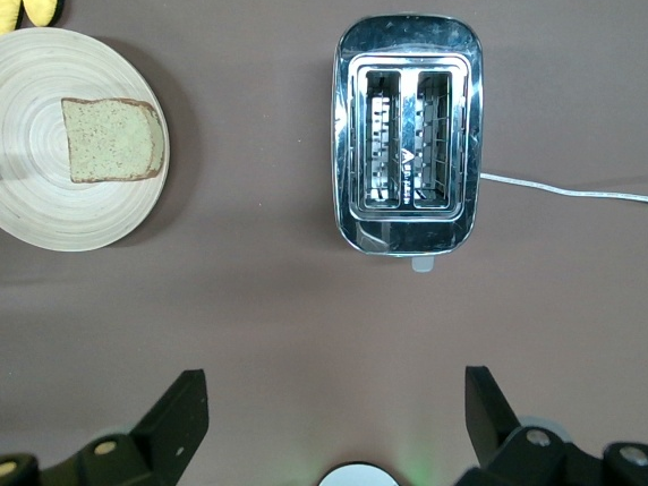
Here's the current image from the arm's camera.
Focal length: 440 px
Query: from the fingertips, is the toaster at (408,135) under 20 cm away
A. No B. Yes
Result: A. No
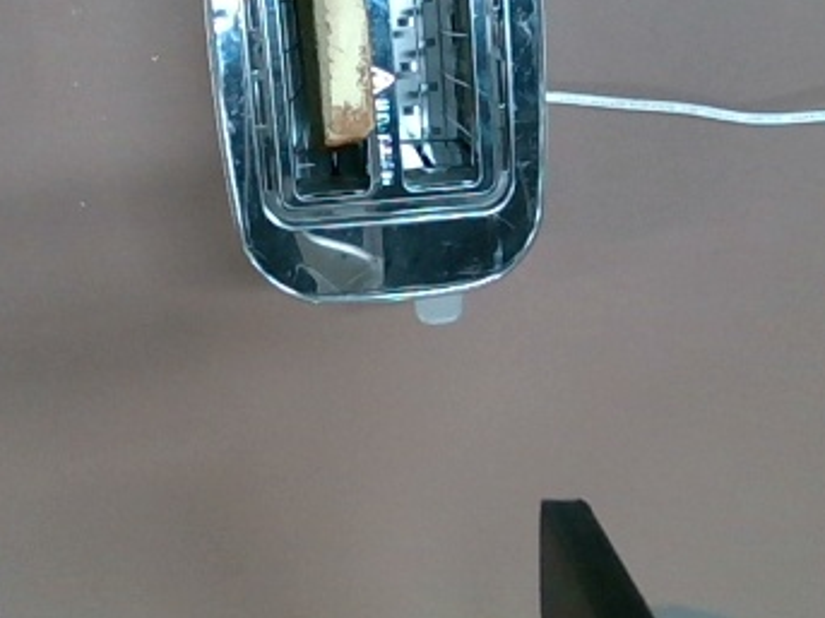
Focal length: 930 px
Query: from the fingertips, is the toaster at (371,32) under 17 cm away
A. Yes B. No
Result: B. No
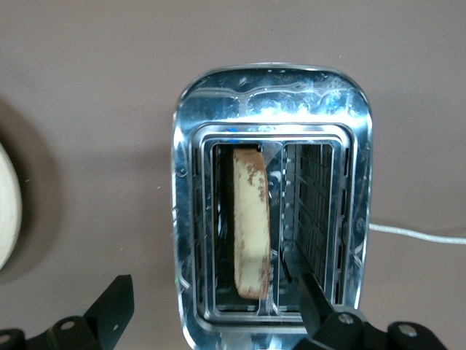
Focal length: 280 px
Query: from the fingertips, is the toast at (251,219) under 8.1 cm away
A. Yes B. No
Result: A. Yes
